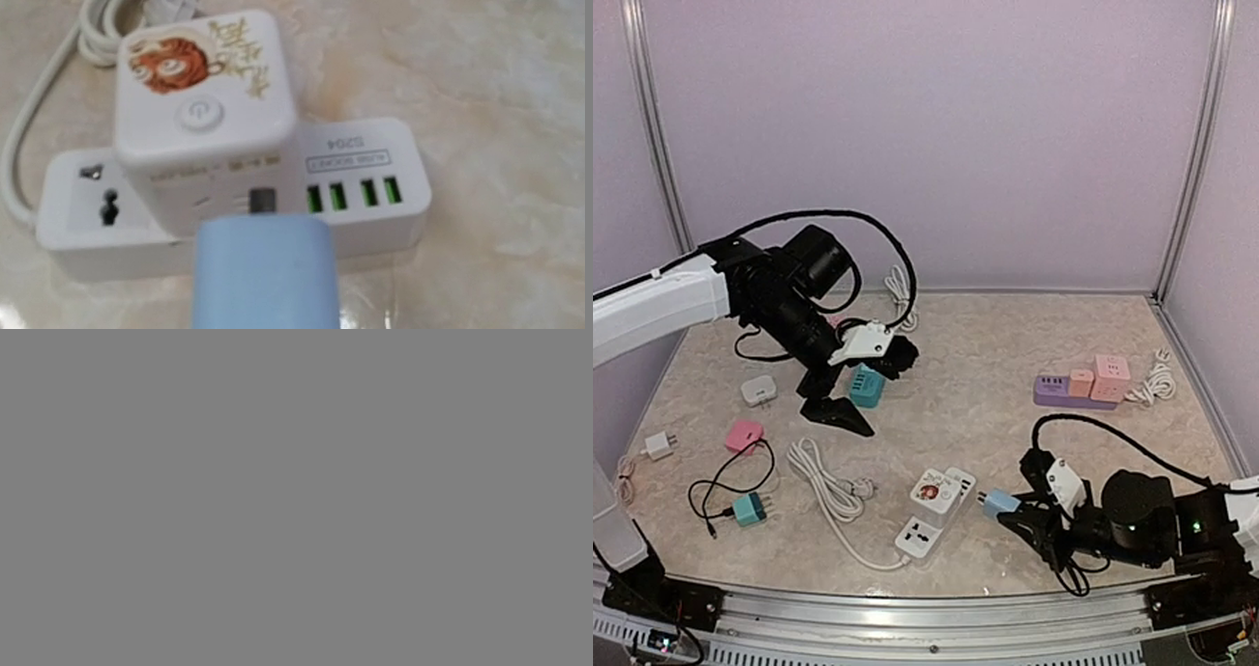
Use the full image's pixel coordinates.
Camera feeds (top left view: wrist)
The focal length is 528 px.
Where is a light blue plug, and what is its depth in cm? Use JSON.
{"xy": [263, 282], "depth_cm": 8.6}
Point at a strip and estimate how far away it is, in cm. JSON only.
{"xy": [367, 189], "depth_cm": 20.4}
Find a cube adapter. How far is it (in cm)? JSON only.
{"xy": [203, 117], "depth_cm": 15.1}
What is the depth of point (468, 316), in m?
0.195
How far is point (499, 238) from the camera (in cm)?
21.6
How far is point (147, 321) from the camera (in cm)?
20.3
